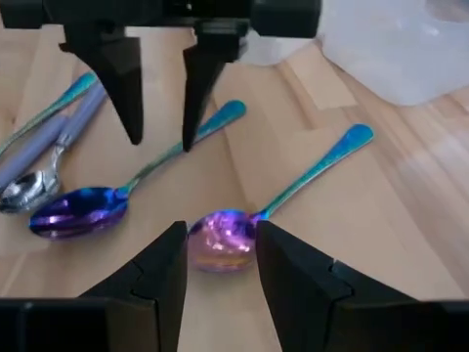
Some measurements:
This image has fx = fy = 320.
### If you kept only the pixel columns with index below width / 2, would the lilac handle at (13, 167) still be visible?
yes

### If the camera swivels sideways, in which direction, left or right, is the lilac handle lost before it is ever centred?
right

